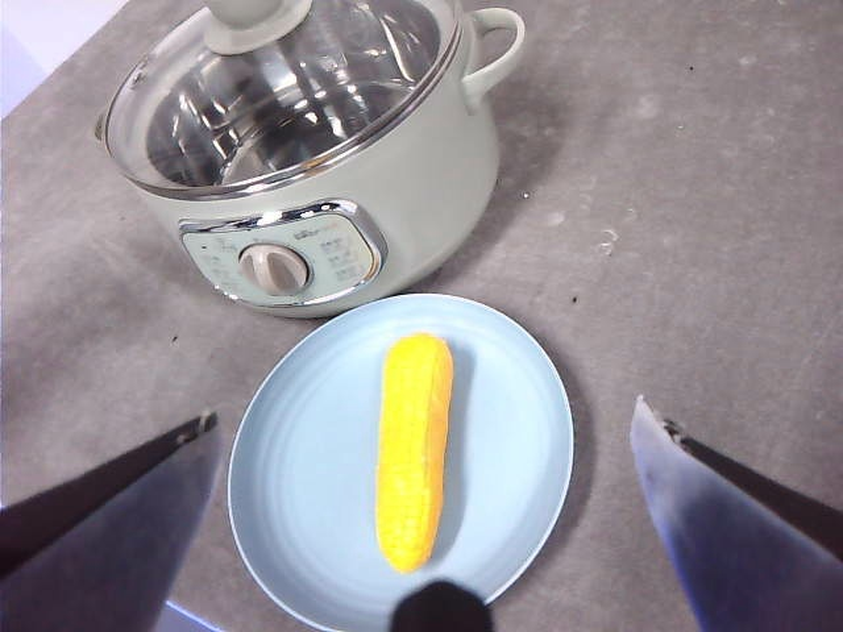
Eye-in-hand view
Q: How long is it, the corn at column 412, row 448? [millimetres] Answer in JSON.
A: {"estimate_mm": 131}
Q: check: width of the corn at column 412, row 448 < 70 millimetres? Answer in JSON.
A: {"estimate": true}
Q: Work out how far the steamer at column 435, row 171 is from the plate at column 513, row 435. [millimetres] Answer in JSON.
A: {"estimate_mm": 160}
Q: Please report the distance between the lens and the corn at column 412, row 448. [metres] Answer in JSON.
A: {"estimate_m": 0.31}
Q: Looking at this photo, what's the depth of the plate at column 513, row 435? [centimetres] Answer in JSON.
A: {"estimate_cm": 34}
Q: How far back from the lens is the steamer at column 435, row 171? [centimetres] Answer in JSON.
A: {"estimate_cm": 35}
